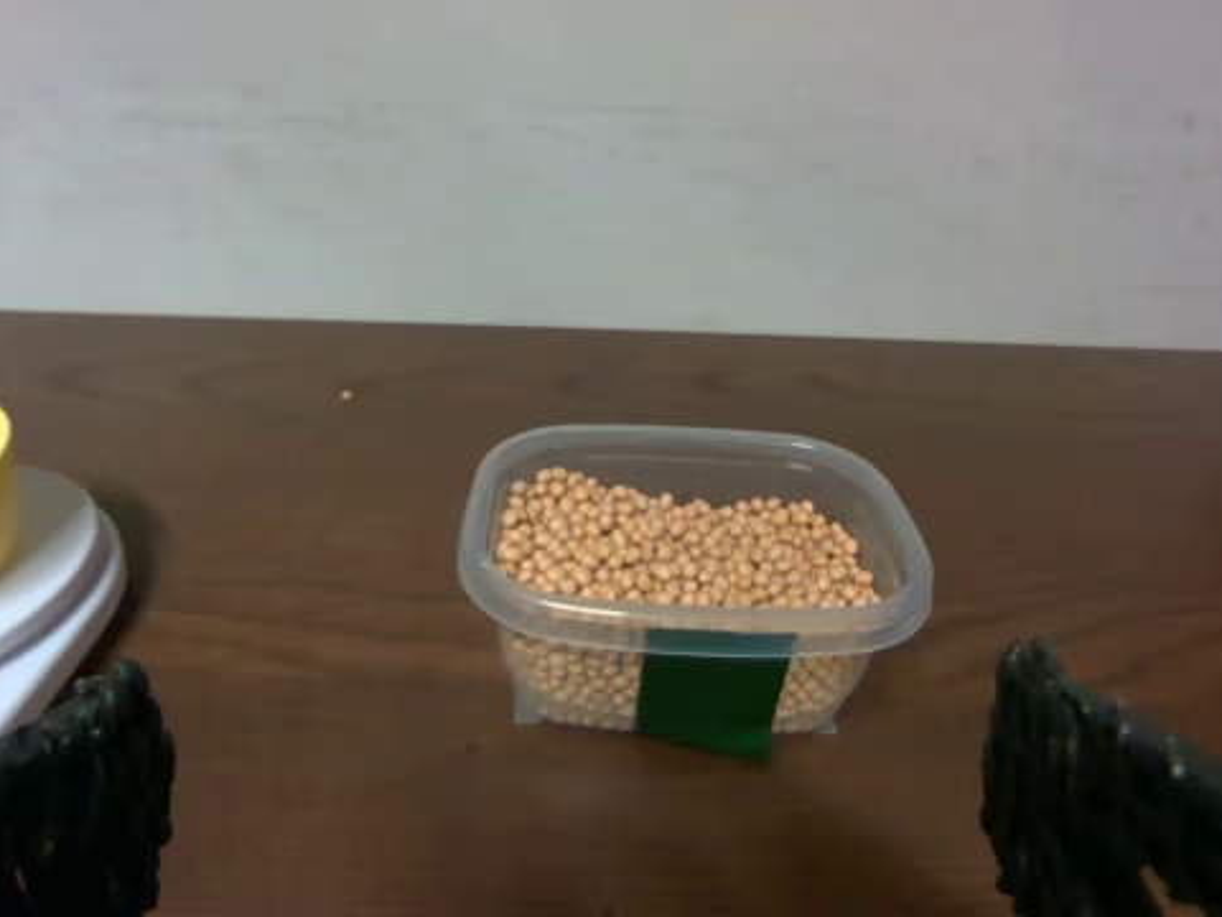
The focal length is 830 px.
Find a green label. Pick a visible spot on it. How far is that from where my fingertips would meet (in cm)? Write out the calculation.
Where the fingertips would meet: at (558, 757), depth: about 9.5 cm
Green label: at (711, 673), depth: about 26.6 cm
Forward = object depth - fingertip depth = 26.6 - 9.5 = 17.1 cm
Right of the fingertips: about 4.9 cm
Down from the fingertips: about 3.6 cm
Total distance = sqrt(forward^2 + right^2 + down^2) = sqrt(17.1^2 + 4.9^2 + 3.6^2) = 18.1 cm
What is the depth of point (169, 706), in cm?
30.7
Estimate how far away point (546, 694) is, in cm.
28.9
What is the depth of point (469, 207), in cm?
57.9
